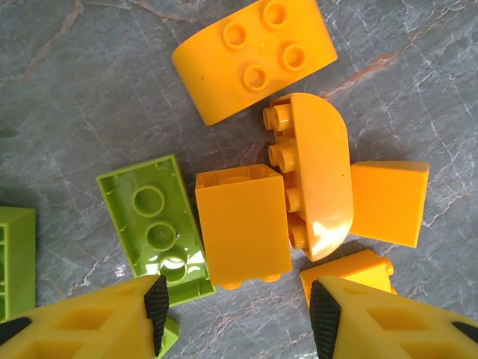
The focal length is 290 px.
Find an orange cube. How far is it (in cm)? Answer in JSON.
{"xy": [243, 229], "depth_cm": 10.6}
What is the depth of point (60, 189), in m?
0.126
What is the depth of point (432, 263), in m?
0.157
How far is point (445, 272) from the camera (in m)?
0.159
